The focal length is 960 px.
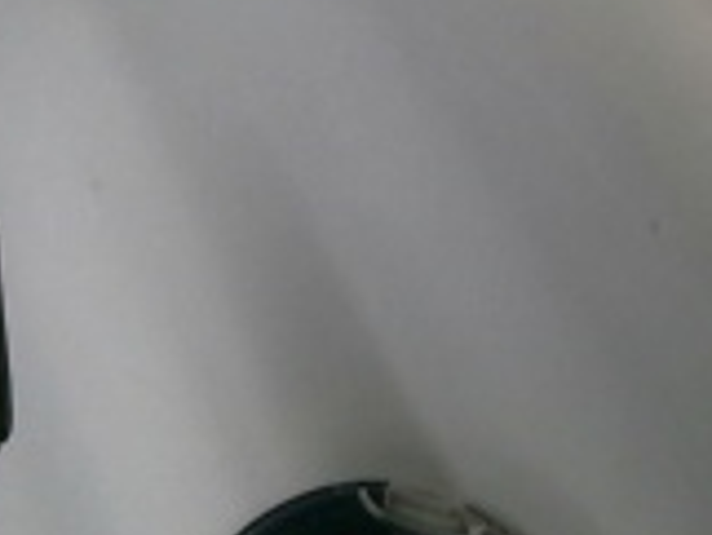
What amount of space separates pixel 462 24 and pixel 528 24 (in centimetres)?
1.4

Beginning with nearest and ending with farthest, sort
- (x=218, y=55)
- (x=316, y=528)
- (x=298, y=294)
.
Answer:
(x=316, y=528), (x=298, y=294), (x=218, y=55)

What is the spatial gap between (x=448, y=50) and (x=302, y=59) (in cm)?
3.0

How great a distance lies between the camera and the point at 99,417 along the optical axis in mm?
170

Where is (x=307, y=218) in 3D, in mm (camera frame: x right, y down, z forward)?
(-9, -9, 181)

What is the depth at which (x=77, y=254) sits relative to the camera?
18.1cm

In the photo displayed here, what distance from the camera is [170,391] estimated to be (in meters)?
0.170

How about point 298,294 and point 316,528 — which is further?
point 298,294

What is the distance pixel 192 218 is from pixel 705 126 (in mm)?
100

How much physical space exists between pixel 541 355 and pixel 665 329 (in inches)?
0.88

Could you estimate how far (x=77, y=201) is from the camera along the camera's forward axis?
0.609ft

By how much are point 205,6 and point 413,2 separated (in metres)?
0.044

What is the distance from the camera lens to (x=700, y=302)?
170mm

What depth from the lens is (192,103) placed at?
0.192 metres

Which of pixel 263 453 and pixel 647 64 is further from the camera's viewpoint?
pixel 647 64

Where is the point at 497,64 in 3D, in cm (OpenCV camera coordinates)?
(2.9, -4.1, 19.1)

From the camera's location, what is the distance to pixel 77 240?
183 millimetres

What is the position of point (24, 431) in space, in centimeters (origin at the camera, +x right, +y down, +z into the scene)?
(-5.7, 2.8, 17.0)

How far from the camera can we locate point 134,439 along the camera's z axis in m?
0.168

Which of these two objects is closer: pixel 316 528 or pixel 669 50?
pixel 316 528

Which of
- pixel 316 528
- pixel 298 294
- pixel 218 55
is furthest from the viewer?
pixel 218 55

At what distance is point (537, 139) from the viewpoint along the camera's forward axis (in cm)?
18.3
